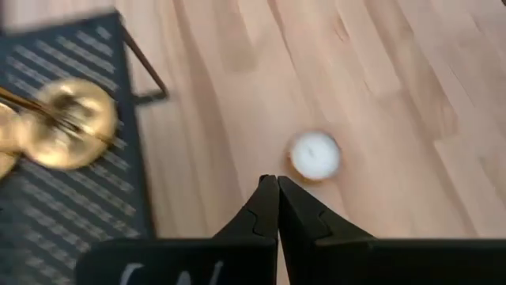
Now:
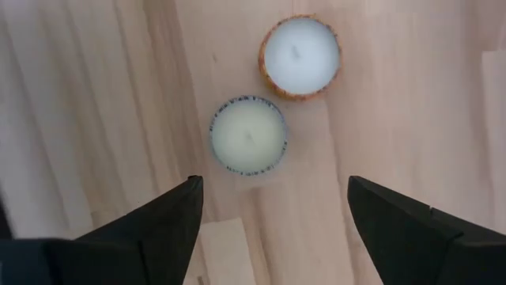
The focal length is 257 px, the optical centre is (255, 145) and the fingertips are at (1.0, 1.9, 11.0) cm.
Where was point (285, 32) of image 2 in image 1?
[303, 141]
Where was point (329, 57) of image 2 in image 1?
[332, 152]
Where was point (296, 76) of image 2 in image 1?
[313, 167]
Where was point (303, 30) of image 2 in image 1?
[314, 138]
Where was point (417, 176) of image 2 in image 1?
[414, 226]
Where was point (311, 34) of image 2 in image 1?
[319, 140]
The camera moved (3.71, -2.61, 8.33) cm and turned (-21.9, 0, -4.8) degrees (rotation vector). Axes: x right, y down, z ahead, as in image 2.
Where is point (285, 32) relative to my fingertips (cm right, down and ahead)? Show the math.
In image 1: (303, 141)
Lens distortion: small
With the camera's turn undone = (303, 141) rotated by (21.9, 0, 4.8) degrees = (311, 42)
Shift in x = 311 - 285 = 26 px
Pixels from centre = 311 - 255 = 56 px
Depth = (focal length * move right - pixels from centre * move ahead) / shift = (257 * 3.71 - 56 * 8.33) / 26 = (953.47 - 466.48) / 26 = 486.99 / 26 = 18.7 cm
Right of the camera = (x - centre x) * depth / focal length = (285 - 255) * 18.7 / 257 = 2.2 cm
Down from the camera = (y - centre y) * depth / focal length = (32 - 145) * 18.7 / 257 = -8.2 cm
From the fingertips = (right, down, depth) - fingertips = (2.2, -8.2, 18.7) - (1.0, 1.9, 11.0) = (1.2, -10.1, 7.7) cm
If I closed now, would that point be between the fingertips? no
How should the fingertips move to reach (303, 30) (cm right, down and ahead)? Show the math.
In image 1: (314, 138)
Lens distortion: small
With the camera's turn undone = (314, 138) rotated by (21.9, 0, 4.8) degrees = (324, 39)
Shift in x = 324 - 303 = 21 px
Pixels from centre = 324 - 255 = 69 px
Depth = (focal length * move right - pixels from centre * move ahead) / shift = (257 * 3.71 - 69 * 8.33) / 21 = (953.47 - 574.77) / 21 = 378.7 / 21 = 18.0 cm
Right of the camera = (x - centre x) * depth / focal length = (303 - 255) * 18.0 / 257 = 3.4 cm
Down from the camera = (y - centre y) * depth / focal length = (30 - 145) * 18.0 / 257 = -8.1 cm
From the fingertips = (right, down, depth) - fingertips = (3.4, -8.1, 18.0) - (1.0, 1.9, 11.0) = (2.4, -10.0, 7.0) cm
If I closed now, would that point be between the fingertips? no
